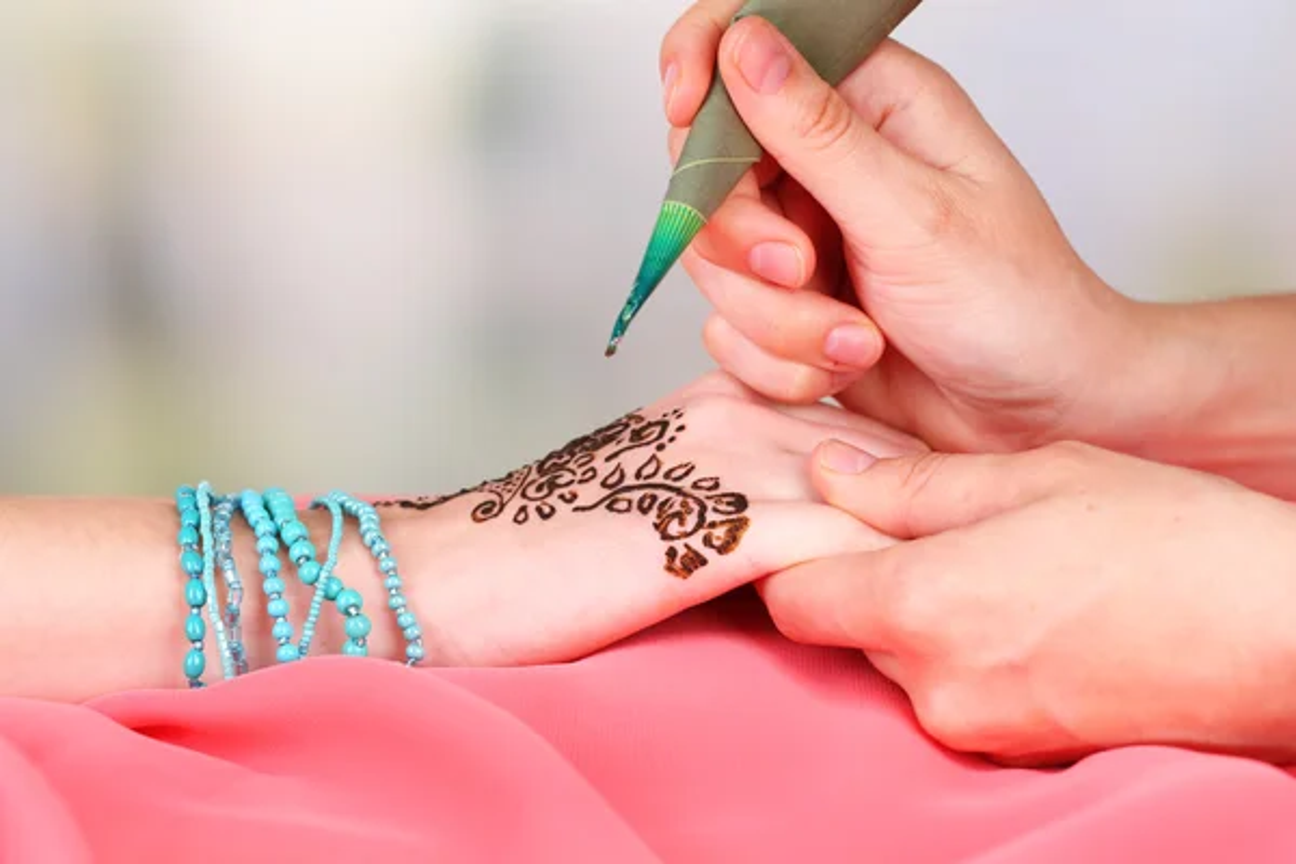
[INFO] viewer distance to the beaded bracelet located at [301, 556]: 26.8 inches
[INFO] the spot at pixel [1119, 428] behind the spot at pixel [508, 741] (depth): 6.7 inches
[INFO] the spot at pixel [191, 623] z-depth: 26.1 inches
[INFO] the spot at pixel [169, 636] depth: 26.4 inches
